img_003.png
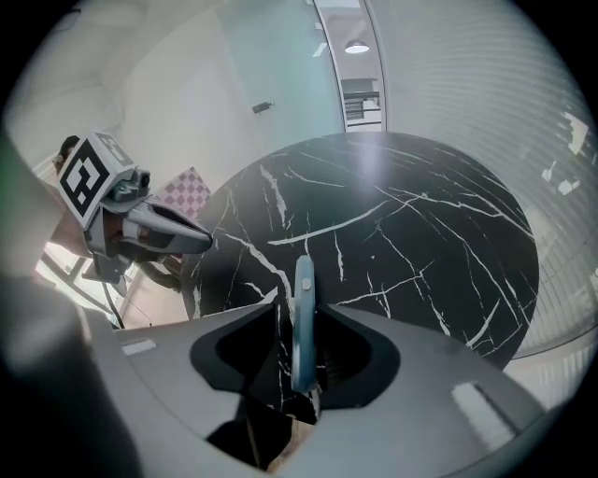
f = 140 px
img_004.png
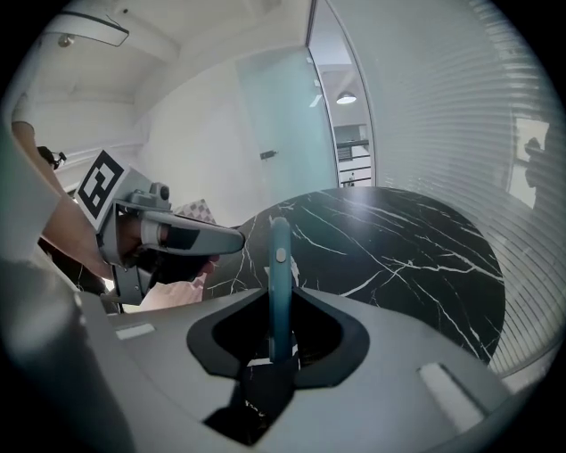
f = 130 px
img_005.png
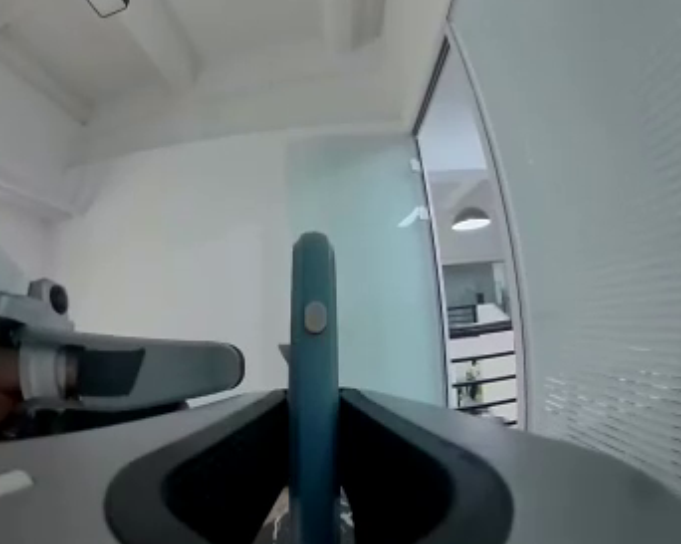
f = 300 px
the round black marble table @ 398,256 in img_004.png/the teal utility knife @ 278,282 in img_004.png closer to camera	The teal utility knife.
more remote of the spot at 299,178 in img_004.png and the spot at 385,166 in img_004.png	The spot at 299,178 in img_004.png.
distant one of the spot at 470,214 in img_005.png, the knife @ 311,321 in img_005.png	The spot at 470,214 in img_005.png.
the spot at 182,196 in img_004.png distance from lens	1.89 m.
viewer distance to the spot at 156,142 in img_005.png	2.09 m.
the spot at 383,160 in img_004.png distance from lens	0.62 m.
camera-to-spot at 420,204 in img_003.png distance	0.16 m.
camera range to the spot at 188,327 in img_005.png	1.86 m.
